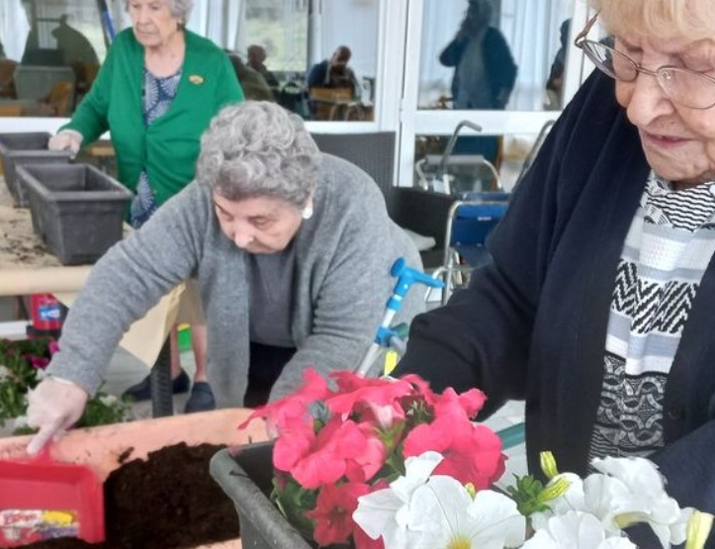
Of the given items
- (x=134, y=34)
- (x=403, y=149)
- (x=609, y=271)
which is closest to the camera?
(x=609, y=271)

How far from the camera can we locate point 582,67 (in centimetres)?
552

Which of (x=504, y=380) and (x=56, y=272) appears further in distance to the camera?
(x=56, y=272)

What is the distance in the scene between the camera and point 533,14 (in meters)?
5.34

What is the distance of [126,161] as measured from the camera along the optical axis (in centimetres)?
323

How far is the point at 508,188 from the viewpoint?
537cm

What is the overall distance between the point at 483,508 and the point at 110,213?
1878mm

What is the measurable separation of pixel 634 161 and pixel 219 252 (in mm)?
1055

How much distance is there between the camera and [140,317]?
1.91 meters

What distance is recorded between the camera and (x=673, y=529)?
570 millimetres

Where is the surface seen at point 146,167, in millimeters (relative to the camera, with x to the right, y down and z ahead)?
(-715, -360, 3204)

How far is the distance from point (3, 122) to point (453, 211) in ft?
6.93

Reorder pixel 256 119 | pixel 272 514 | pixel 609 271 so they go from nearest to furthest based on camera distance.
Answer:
pixel 272 514 < pixel 609 271 < pixel 256 119

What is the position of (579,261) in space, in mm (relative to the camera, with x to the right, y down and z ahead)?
(245, -14, 1038)

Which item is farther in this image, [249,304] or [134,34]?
[134,34]

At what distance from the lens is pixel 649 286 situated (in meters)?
0.98

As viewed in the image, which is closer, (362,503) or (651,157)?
(362,503)

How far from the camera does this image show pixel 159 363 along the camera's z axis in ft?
8.53

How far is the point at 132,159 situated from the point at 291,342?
54.6 inches

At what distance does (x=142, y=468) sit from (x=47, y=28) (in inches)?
132

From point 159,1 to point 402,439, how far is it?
2.57 meters

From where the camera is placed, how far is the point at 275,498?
84 centimetres

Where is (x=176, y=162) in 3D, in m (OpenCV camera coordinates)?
(-0.60, -0.37, 3.12)
